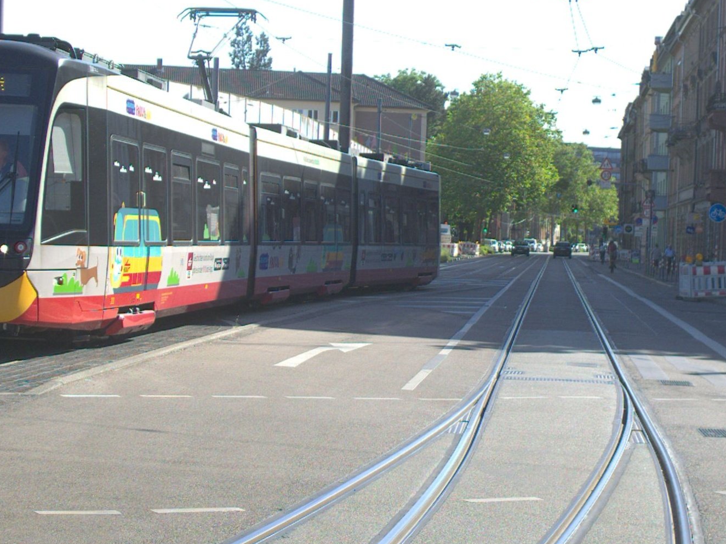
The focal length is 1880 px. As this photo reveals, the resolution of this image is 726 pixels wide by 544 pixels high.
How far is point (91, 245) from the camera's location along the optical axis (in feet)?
67.5

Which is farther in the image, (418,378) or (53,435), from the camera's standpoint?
(418,378)

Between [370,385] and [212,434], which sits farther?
[370,385]

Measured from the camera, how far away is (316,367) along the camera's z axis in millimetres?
21976

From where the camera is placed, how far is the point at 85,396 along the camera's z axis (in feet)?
56.2

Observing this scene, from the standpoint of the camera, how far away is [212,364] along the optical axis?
70.9 feet

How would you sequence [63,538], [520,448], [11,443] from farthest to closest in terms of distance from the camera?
[520,448] > [11,443] > [63,538]

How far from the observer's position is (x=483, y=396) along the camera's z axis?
63.3ft

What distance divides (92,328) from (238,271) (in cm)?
855

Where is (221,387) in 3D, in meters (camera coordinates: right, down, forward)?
(-1.42, 1.15, 18.82)

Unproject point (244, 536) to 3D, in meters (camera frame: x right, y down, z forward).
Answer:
(-0.64, 1.41, 10.09)

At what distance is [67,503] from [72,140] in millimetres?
10141

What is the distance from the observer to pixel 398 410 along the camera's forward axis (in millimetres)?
17442

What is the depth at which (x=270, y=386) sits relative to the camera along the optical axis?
1917 cm

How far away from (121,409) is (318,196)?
2086 cm

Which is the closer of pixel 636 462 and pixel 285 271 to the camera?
pixel 636 462

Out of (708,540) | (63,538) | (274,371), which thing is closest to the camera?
(63,538)

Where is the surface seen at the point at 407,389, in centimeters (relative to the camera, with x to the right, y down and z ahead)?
(47, 124, 1989)

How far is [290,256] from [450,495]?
22.1 m

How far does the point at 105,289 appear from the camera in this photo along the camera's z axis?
69.3 feet

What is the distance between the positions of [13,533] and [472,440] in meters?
6.07

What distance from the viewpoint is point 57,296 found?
19854 millimetres

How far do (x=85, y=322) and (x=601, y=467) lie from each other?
8506 millimetres
